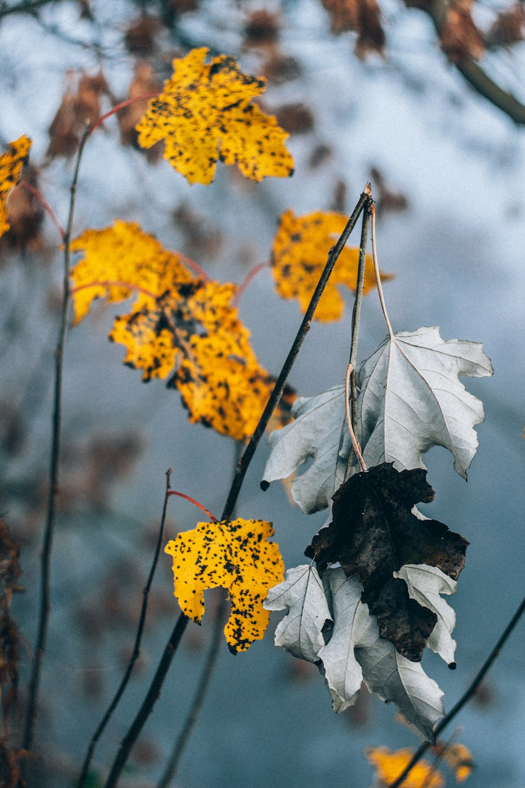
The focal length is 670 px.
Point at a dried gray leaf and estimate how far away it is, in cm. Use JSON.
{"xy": [419, 399], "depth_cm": 30.0}
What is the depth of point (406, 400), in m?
0.301
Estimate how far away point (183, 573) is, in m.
0.310
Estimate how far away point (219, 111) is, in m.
0.389
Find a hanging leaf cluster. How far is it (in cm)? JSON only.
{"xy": [378, 522], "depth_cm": 27.8}
